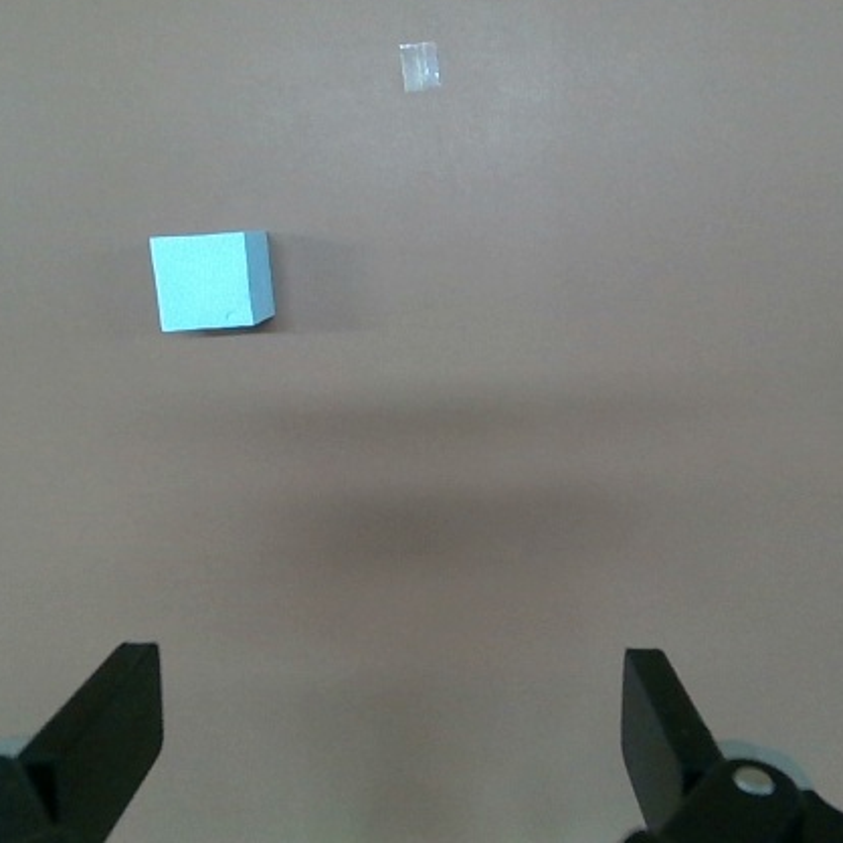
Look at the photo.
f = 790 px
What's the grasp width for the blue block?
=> about 73 mm
